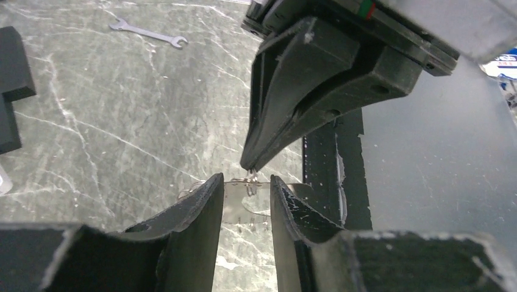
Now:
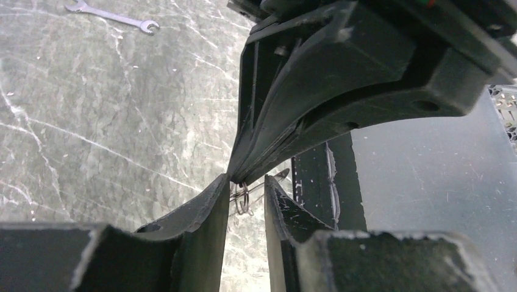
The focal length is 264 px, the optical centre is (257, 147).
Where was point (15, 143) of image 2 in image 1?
[64, 141]
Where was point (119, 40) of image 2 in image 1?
[153, 53]
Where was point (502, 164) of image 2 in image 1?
out of view
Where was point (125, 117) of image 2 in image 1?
[155, 120]
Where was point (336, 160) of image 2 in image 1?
[346, 166]
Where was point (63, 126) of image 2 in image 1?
[102, 127]
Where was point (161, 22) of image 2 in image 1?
[189, 37]
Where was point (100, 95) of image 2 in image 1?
[134, 101]
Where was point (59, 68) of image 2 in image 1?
[102, 78]
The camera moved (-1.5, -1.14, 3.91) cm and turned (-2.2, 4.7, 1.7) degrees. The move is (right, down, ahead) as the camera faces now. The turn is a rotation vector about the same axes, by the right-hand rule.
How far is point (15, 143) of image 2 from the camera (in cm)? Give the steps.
In image 1: (64, 141)
Lens distortion: small
Without the rotation = (64, 141) rotated by (2.2, -4.7, -1.7) degrees = (28, 137)
Parallax in x = 28 - 15 = 13 px
Pixels from centre = 28 - 257 = -229 px
Depth = (focal length × move right - pixels from centre × move ahead) / parallax = (264 × (-1.5) - (-229) × 3.91) / 13 = (-396 - (-895.39)) / 13 = 499.39 / 13 = 38.4 cm
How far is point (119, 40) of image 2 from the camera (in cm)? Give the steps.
In image 1: (153, 53)
Lens distortion: small
Without the rotation = (153, 53) rotated by (2.2, -4.7, -1.7) degrees = (122, 41)
Parallax in x = 122 - 119 = 3 px, too small to triangulate
Depth by eye ≈ 48.3 cm
